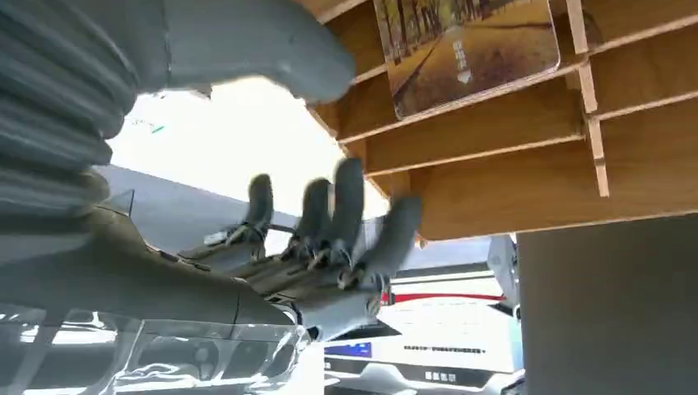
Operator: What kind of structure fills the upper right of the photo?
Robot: It is a wooden rack or shelf divided into compartments.
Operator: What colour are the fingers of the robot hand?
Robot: The fingers are dark grey.
Operator: Relative to the camera, is the card at pixel column 467, row 46 nearer than the spot at column 163, row 161? Return a boolean.
Robot: true
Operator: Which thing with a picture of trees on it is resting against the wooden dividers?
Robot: Card
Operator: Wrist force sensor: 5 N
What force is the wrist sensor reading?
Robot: The wrist force sensor reads 5 N.
